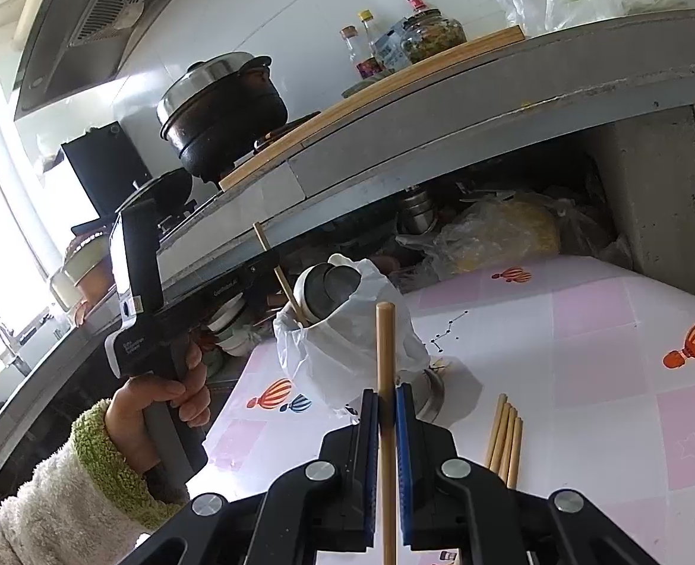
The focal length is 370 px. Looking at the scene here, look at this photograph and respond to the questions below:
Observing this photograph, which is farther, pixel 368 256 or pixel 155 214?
pixel 368 256

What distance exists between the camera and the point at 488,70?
11.53 inches

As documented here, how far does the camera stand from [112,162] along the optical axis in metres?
1.193

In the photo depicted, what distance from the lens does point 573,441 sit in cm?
24.4

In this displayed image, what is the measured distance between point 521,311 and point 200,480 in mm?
524

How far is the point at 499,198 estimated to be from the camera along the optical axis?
21.66 inches

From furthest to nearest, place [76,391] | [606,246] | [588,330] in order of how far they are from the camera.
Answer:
[76,391] → [606,246] → [588,330]

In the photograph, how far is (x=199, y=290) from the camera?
24.3 centimetres

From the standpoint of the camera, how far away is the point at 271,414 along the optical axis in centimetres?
52.5

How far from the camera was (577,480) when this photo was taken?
21.2 cm

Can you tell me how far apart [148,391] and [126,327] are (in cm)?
5.3

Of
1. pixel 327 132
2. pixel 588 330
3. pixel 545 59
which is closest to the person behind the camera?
pixel 545 59

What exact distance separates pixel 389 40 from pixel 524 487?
829mm

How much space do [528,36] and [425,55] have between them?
36.7 centimetres

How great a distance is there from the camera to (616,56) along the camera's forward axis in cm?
22.5

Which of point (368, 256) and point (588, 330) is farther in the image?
point (368, 256)

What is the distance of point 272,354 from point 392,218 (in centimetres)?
50.7

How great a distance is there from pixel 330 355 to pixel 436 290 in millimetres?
302

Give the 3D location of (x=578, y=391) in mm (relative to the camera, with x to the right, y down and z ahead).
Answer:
(214, 100, 280)

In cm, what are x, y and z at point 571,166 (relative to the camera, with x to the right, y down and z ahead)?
(50.2, -27.8, 69.4)

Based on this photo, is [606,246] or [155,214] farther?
[606,246]

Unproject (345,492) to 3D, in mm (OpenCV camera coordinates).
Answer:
(-1, 48, 74)

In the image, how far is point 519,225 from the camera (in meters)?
0.510
